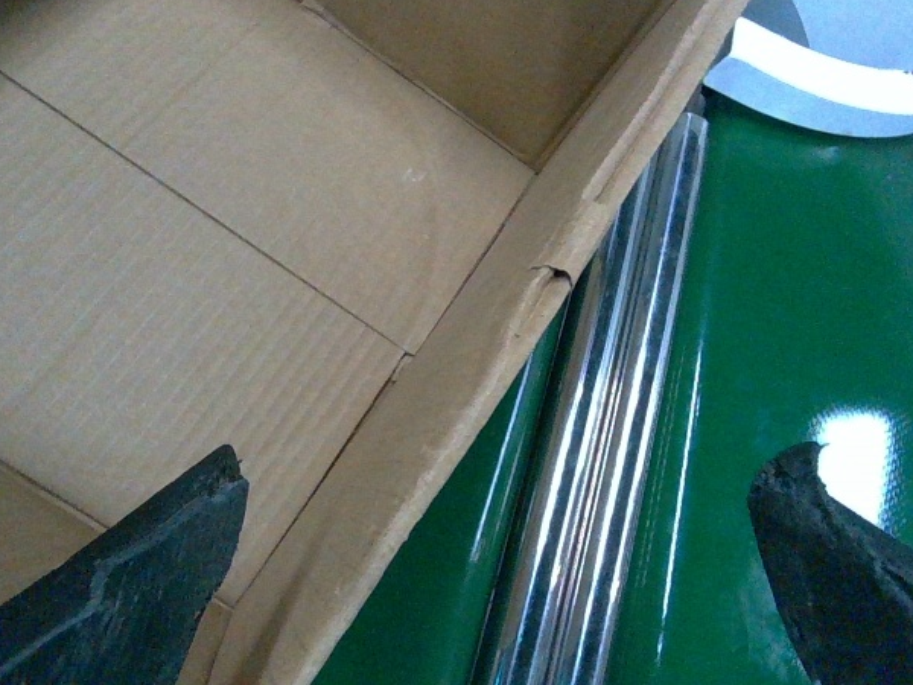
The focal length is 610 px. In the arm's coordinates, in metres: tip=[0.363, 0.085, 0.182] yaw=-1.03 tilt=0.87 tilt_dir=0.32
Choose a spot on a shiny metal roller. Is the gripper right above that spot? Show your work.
Shiny metal roller: pixel (615, 413)
Going straight down, the gripper lands at: (451, 482)
Offset right in the picture ≈ 0.158 m
Offset up in the picture ≈ 0.060 m
Picture right, in the arm's axes = (cos(yaw), sin(yaw)) = (cos(-1.03), sin(-1.03)) = (0.515, -0.857)
Picture up, in the arm's axes = (-sin(yaw), cos(yaw)) = (0.857, 0.515)
Move = offset right × picture right + offset up × picture up = 0.158 × (0.515, -0.857) + 0.060 × (0.857, 0.515) = (0.133, -0.105) m
New position = tip + move = (0.363, 0.085) + (0.133, -0.105) = (0.496, -0.020) m
Distance to move = √(0.133² + (-0.105)²) = 0.169 m
Lined up (within 0.02 m)? 0.169 ≥ 0.02, so no
